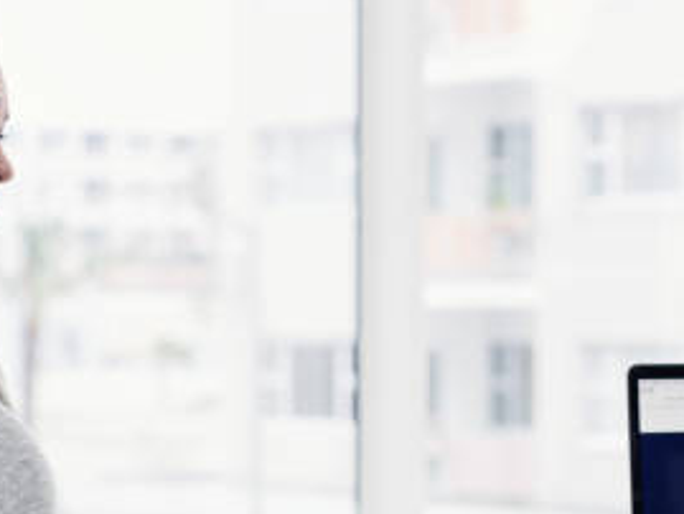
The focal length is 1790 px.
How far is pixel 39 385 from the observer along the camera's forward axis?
2.71 metres

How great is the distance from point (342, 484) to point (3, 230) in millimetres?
749

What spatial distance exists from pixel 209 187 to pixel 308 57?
11.4 inches

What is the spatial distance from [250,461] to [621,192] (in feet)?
2.94

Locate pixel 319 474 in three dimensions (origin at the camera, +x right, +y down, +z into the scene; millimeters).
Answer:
(-38, 365, 2987)

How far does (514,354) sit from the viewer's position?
3242 mm

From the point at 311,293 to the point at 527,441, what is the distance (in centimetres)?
52

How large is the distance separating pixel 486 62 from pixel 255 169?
1.66 feet

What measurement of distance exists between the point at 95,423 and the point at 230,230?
40cm

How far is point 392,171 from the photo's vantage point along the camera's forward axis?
3.00 metres

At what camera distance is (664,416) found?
2103mm

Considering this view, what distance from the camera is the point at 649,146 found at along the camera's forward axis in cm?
339

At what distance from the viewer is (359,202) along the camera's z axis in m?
3.00

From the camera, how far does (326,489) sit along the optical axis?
299cm

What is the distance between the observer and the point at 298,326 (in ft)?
9.78

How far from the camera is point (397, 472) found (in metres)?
2.97

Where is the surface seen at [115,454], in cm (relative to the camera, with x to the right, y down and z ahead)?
(-36, 31, 281)

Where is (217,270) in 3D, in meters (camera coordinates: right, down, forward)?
(-0.20, 0.02, 2.93)
